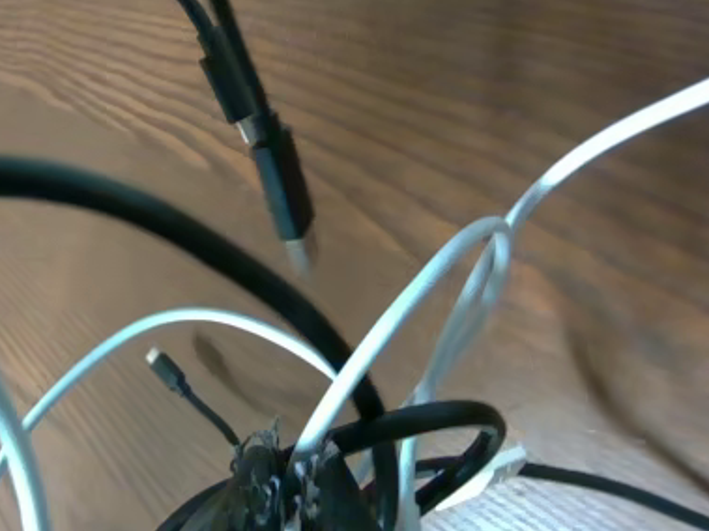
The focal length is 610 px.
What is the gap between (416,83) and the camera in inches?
10.91

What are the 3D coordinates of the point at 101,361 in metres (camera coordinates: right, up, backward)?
(-0.152, -0.058, -0.349)

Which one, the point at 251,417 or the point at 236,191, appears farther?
the point at 236,191

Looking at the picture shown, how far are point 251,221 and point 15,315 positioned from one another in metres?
0.223

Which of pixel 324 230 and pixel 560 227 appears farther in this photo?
pixel 324 230

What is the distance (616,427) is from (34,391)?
0.344 m

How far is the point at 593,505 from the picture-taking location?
206mm

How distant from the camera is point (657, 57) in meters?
0.228

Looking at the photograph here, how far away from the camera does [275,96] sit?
32.0cm

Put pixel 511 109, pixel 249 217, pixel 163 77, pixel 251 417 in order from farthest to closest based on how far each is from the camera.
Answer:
1. pixel 163 77
2. pixel 249 217
3. pixel 251 417
4. pixel 511 109

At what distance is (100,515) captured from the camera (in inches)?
12.72

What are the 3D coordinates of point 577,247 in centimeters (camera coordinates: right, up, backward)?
(7.8, 0.6, -22.7)

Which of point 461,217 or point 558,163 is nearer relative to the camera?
point 558,163

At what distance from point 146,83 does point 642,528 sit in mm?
353

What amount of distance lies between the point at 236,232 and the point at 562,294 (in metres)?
0.163

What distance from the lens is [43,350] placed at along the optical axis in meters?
0.383

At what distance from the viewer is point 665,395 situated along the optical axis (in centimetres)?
20.3

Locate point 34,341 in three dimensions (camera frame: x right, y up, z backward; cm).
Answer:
(-21.9, -5.2, -39.1)

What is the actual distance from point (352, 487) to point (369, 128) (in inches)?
8.93

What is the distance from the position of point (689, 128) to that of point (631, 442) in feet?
0.347

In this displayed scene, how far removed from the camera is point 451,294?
247 millimetres

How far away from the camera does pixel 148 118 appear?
1.227ft

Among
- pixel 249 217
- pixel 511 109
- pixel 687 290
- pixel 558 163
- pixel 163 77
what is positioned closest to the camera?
pixel 687 290
